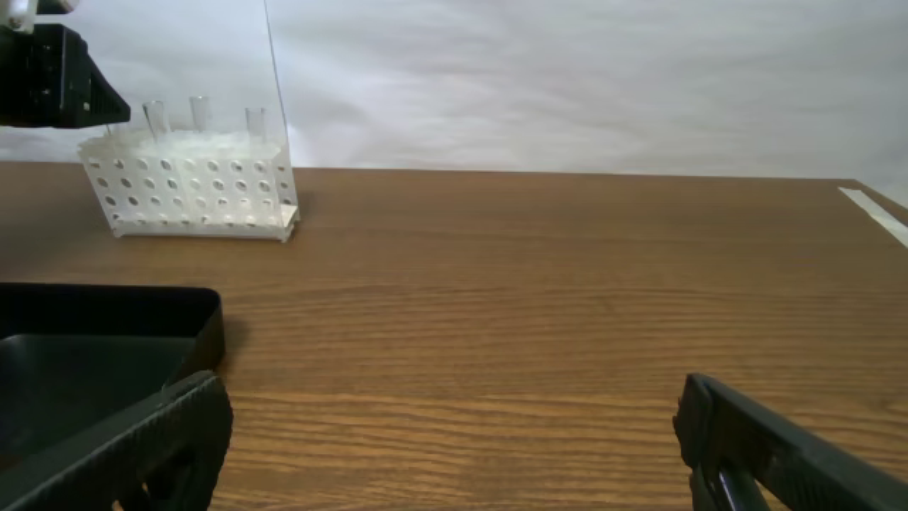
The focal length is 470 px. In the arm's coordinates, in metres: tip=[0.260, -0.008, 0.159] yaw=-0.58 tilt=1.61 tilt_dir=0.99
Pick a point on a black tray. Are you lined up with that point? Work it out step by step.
Black tray: at (102, 342)
Spot straight below the gripper: below the picture
Error right in the picture ≈ -0.265 m
Error up in the picture ≈ 0.167 m
Picture right, in the arm's axes = (cos(yaw), sin(yaw)) = (cos(-0.58), sin(-0.58)) = (0.836, -0.548)
Picture up, in the arm's axes = (-sin(yaw), cos(yaw)) = (0.548, 0.836)
Move = error right · picture right + error up · picture up = -0.265 · (0.836, -0.548) + 0.167 · (0.548, 0.836) = (-0.130, 0.285) m
Target = tip + move = (0.260, -0.008) + (-0.130, 0.285) = (0.130, 0.277) m
Distance to move = √((-0.130)² + 0.285²) = 0.313 m
Lined up (within 0.02 m)? 0.313 ≥ 0.02, so no
